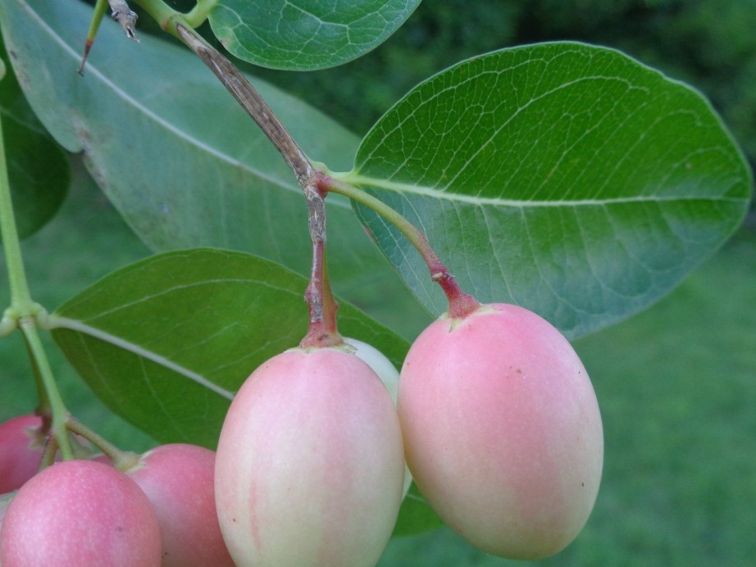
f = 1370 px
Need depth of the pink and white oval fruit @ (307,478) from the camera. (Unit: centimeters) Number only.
9.9
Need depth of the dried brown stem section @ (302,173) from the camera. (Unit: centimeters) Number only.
10.6
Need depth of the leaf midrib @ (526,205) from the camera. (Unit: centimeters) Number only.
11.9
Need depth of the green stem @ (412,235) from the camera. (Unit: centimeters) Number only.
10.6
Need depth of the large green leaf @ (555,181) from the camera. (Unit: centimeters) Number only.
11.8
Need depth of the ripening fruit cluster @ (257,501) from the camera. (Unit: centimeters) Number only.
10.0
